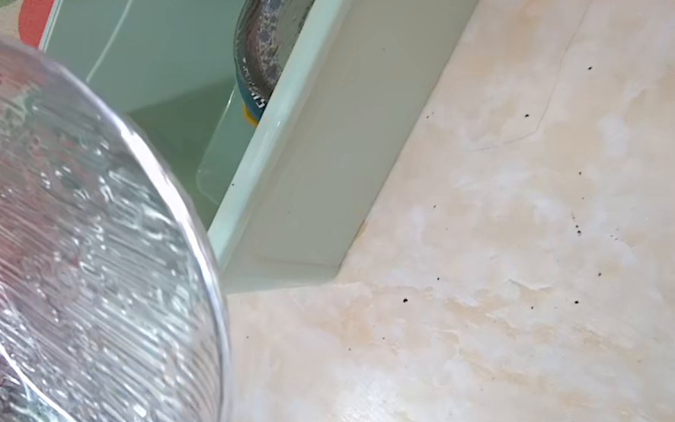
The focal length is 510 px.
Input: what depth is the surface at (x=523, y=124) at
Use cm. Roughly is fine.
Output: 39
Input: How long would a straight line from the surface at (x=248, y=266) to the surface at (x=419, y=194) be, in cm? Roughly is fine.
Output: 17
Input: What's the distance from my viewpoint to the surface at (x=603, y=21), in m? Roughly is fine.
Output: 0.38
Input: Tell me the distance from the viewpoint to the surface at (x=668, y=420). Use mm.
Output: 329
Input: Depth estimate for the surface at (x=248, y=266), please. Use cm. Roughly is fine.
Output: 31
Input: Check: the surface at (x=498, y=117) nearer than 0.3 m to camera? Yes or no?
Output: no
